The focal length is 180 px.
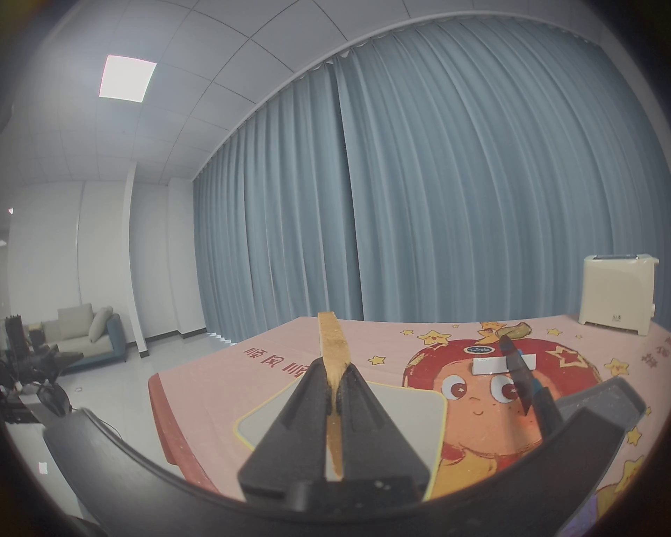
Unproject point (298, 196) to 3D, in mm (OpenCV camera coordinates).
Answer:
(-280, -551, 1324)

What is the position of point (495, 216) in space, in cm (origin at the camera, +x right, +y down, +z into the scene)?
(79.6, -25.9, 70.6)

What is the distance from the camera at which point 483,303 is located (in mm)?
770

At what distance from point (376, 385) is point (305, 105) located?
192.6 cm

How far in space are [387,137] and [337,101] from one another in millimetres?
593

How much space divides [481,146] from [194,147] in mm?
3329

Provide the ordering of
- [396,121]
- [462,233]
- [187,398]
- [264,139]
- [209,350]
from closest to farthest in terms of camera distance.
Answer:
[187,398]
[462,233]
[396,121]
[264,139]
[209,350]

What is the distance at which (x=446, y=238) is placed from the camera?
855mm

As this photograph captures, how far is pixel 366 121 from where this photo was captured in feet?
3.32

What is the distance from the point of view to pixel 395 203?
38.72 inches

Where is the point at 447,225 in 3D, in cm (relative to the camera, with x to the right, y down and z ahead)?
(58.3, -22.3, 84.5)

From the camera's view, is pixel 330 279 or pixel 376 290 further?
pixel 330 279

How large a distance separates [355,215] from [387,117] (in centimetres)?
70.8

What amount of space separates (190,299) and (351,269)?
9.996 ft

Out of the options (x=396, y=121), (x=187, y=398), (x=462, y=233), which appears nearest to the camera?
(x=187, y=398)

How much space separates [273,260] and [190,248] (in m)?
2.30

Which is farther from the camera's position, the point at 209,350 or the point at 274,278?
the point at 209,350

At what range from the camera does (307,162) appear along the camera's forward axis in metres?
1.28

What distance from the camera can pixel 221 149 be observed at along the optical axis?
6.808ft

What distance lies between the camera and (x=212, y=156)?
2.24 metres

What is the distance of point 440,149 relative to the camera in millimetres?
805

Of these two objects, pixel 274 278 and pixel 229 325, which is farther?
pixel 229 325

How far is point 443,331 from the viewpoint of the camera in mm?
423
